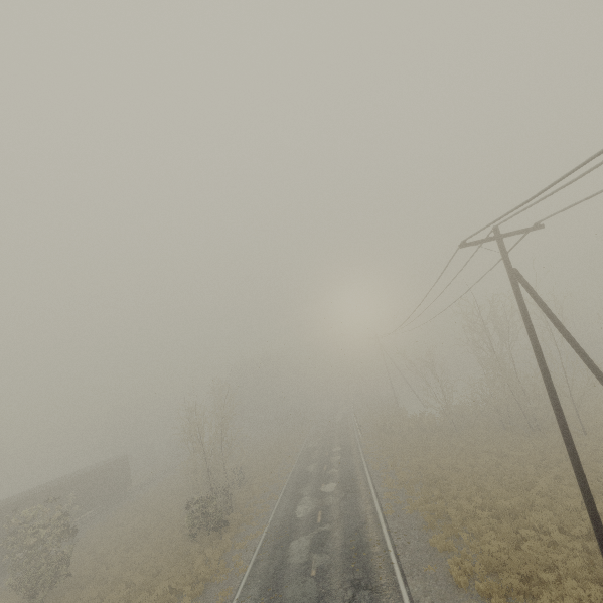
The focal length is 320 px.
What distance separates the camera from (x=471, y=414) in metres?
33.5

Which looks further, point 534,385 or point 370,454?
point 370,454

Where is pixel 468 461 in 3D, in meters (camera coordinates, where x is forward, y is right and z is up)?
(22.28, 11.55, -11.25)

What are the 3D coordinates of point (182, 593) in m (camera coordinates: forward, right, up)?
(15.86, -6.06, -14.96)

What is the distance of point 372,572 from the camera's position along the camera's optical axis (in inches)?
527

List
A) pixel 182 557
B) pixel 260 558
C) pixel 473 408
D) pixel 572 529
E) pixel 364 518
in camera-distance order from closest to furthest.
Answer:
pixel 572 529 → pixel 260 558 → pixel 364 518 → pixel 182 557 → pixel 473 408

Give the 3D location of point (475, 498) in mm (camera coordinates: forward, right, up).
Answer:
(16828, 9115, -10475)

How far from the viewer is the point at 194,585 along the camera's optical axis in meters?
16.2

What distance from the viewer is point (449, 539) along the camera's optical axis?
579 inches

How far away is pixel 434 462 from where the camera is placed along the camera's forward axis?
2371 centimetres

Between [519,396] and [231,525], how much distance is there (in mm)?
25055

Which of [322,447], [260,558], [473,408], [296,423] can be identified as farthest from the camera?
[296,423]

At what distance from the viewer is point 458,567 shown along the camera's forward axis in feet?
41.0

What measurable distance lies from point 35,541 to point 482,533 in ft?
79.1

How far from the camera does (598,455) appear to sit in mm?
18274

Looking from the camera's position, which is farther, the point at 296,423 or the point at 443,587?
the point at 296,423

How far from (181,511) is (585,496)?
2963cm

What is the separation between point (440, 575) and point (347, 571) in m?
3.81

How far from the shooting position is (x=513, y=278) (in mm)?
12074

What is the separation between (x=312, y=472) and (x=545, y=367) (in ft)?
77.6

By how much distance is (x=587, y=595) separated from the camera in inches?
405

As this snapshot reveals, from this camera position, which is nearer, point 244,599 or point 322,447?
point 244,599
